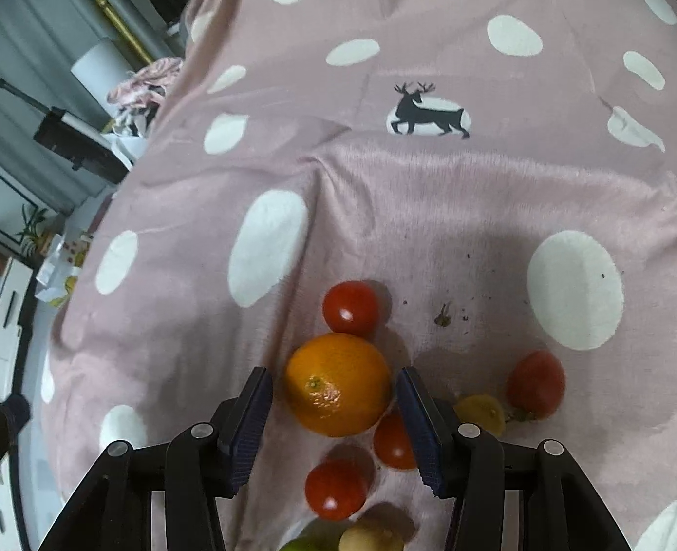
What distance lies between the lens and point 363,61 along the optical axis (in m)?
0.28

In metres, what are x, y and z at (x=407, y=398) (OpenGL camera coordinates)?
(0.025, -0.043, -0.097)

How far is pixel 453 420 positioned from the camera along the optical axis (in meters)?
0.08

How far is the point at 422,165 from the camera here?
0.15 metres

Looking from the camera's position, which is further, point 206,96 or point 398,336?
point 206,96

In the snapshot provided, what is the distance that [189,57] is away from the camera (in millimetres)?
343

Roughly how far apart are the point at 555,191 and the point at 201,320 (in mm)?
230

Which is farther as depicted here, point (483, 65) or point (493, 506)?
point (483, 65)

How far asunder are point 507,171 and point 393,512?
0.18 metres

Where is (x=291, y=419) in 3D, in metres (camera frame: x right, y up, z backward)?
(-0.023, -0.069, -0.132)

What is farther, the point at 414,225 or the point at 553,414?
the point at 414,225

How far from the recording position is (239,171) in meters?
0.21

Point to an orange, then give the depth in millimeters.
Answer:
(338, 384), 105 millimeters

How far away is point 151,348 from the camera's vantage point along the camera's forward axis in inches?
7.18

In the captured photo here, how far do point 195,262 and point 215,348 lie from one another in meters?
0.07

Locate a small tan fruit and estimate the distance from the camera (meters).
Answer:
(371, 543), 0.084 meters

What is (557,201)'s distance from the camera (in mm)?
137

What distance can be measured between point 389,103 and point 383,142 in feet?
0.33

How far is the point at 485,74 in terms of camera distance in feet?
0.71
